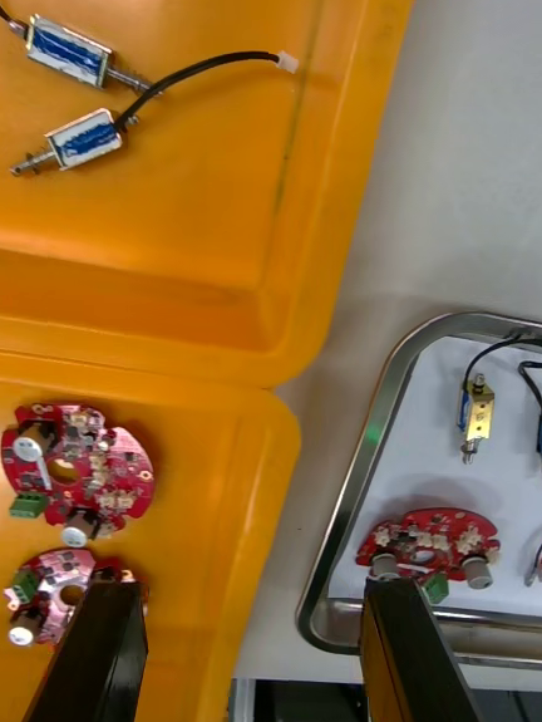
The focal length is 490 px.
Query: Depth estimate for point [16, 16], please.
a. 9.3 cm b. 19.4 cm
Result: b.
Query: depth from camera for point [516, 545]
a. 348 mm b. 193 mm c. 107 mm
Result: a.
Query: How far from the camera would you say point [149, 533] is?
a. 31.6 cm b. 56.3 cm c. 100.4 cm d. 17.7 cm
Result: a.
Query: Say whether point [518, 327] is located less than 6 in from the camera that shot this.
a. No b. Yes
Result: a.
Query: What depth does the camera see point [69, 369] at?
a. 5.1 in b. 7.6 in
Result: b.
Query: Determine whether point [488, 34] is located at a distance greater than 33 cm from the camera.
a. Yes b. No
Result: b.
